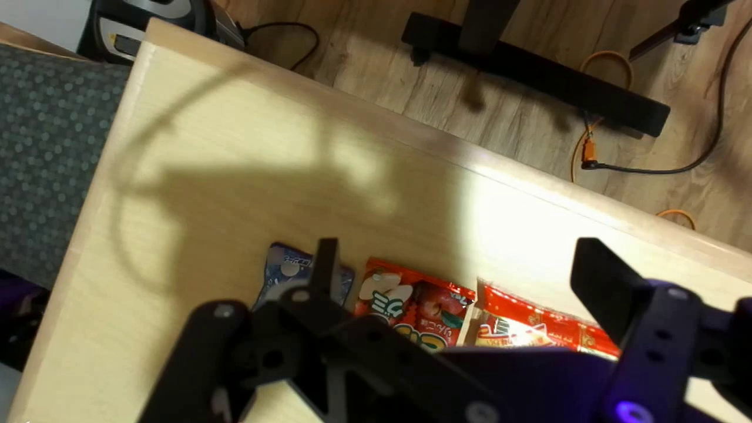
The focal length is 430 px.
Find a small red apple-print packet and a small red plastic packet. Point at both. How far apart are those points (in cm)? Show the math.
Small red apple-print packet: pixel (421, 303), depth ≈ 37.9 cm
Small red plastic packet: pixel (520, 324), depth ≈ 36.2 cm
Offset in the image plane ≈ 8.3 cm
Depth offset = 37.9 - 36.2 = 1.7 cm
Total distance = sqrt(offset in the image plane^2 + depth offset^2) = sqrt(8.3^2 + 1.7^2) = 8.5 cm
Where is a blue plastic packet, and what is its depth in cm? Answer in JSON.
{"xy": [288, 268], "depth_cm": 39.4}
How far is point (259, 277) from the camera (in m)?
0.406
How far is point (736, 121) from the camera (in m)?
1.098
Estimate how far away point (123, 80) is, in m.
0.720
